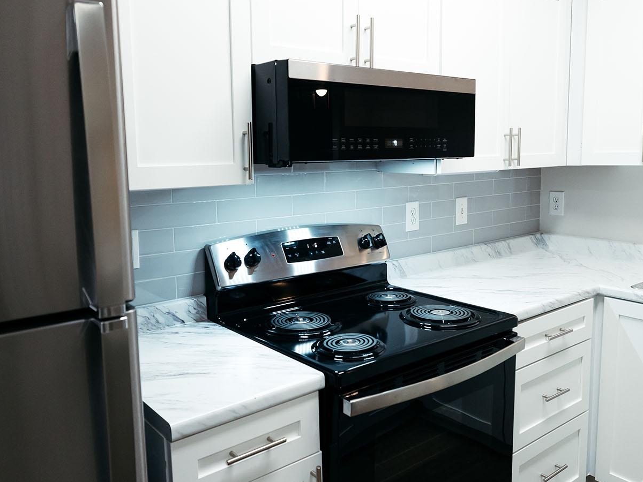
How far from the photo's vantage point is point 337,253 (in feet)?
7.15

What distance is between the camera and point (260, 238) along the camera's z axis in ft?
6.51

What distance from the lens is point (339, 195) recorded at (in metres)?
2.30

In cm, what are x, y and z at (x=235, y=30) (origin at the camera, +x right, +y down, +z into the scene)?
(-23, -56, 161)

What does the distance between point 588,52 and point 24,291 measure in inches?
100

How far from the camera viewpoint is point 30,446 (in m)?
0.92

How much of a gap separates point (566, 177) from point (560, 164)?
475mm

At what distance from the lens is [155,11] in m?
1.47

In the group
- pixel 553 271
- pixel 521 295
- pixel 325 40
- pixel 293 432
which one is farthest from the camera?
pixel 553 271

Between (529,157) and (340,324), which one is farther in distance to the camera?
(529,157)

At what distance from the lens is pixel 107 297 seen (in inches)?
37.0

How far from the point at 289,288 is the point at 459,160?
800mm

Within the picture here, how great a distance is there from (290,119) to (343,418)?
778 mm

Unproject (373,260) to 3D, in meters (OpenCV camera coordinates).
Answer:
(0.20, 0.07, 2.28)

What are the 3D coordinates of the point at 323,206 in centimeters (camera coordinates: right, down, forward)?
(1, -13, 225)

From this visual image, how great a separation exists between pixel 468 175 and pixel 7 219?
7.40ft

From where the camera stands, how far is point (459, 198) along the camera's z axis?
2.77 meters

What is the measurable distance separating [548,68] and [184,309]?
6.04ft

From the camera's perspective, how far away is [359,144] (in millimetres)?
1786

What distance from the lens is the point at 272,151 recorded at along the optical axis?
5.45 ft

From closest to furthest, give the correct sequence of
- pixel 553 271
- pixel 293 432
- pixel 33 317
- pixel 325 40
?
pixel 33 317
pixel 293 432
pixel 325 40
pixel 553 271

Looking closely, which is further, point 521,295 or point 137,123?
point 521,295

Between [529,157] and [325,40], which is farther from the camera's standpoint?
[529,157]
